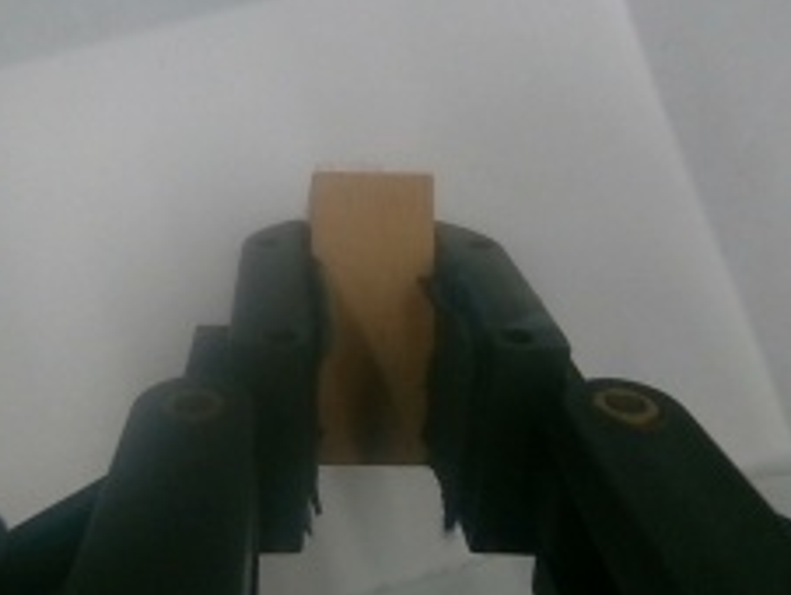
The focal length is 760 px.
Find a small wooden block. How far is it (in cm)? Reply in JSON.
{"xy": [369, 267], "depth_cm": 9.7}
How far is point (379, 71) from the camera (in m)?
0.140
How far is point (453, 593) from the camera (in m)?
0.122
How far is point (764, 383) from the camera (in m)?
0.129
